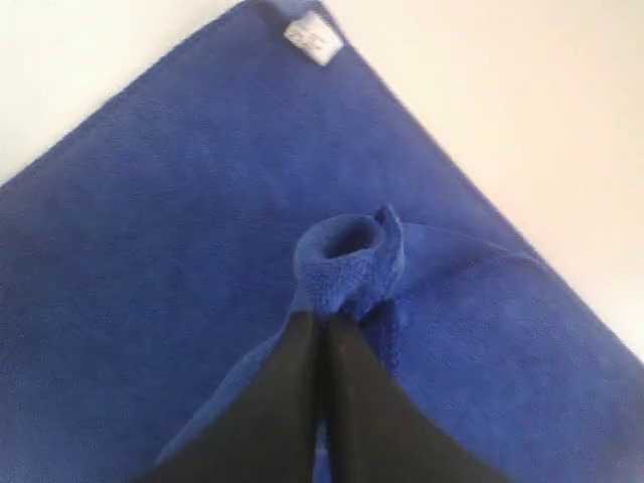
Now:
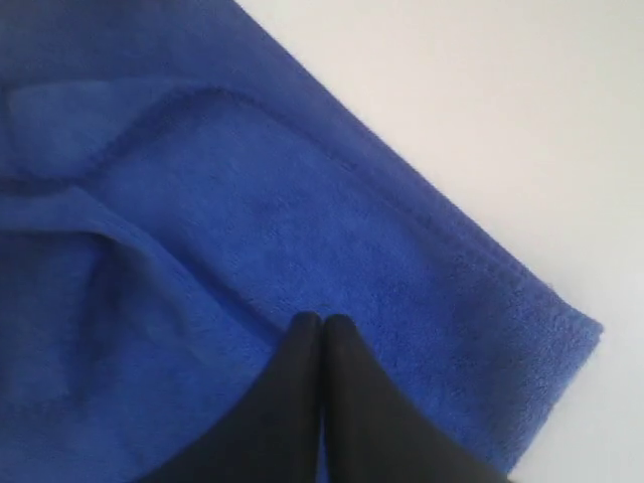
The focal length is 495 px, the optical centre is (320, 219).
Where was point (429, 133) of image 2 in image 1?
[535, 201]
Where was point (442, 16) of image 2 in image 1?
[543, 111]
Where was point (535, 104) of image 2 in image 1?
[613, 185]
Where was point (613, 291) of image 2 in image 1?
out of view
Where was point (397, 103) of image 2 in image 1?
[511, 176]
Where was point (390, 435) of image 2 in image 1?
on the gripper
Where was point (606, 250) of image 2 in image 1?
out of view
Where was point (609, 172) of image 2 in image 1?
out of view
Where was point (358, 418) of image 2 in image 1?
on the gripper
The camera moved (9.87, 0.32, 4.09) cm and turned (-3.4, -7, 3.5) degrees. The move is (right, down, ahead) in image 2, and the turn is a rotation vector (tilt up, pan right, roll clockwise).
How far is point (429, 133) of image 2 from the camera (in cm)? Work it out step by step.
Match in image 1: (535, 201)
Lens distortion: small
Corrected for the turn = (535, 201) rotated by (3.4, 7, -3.5) degrees = (610, 153)
Disparity in x = 610 − 429 = 181 px
Pixels from centre = 610 − 320 = 290 px
Depth = (focal length × move right − pixels from centre × move ahead) ÷ disparity = (495 × 9.87 − 290 × 4.09) ÷ 181 = (4885.65 − 1186.1) ÷ 181 = 3699.55 ÷ 181 = 20.4 cm
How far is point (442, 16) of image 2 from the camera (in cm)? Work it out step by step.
Match in image 1: (543, 111)
Lens distortion: small
Corrected for the turn = (543, 111) rotated by (3.4, 7, -3.5) degrees = (616, 55)
Disparity in x = 616 − 442 = 174 px
Pixels from centre = 616 − 320 = 296 px
Depth = (focal length × move right − pixels from centre × move ahead) ÷ disparity = (495 × 9.87 − 296 × 4.09) ÷ 174 = (4885.65 − 1210.64) ÷ 174 = 3675.01 ÷ 174 = 21.1 cm
